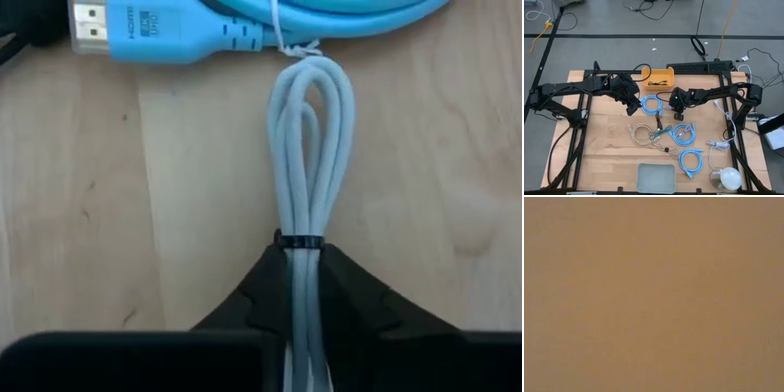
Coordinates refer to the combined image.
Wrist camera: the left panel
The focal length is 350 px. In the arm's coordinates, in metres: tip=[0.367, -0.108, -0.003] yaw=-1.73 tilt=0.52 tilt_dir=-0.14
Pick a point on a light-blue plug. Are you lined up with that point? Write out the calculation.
Light-blue plug: at (148, 27)
Going straight down, the gripper lands at: (297, 257)
Offset right in the picture ≈ -0.044 m
Offset up in the picture ≈ 0.066 m
Picture right, in the arm's axes = (cos(yaw), sin(yaw)) = (cos(-1.73), sin(-1.73)) = (-0.159, -0.987)
Picture up, in the arm's axes = (-sin(yaw), cos(yaw)) = (0.987, -0.159)
Move = offset right × picture right + offset up × picture up = -0.044 × (-0.159, -0.987) + 0.066 × (0.987, -0.159) = (0.072, 0.033) m
Goal = tip + move = (0.367, -0.108) + (0.072, 0.033) = (0.439, -0.075) m
Length of the move = √(0.072² + 0.033²) = 0.079 m
Lined up (within 0.02 m)? 0.079 ≥ 0.02, so no
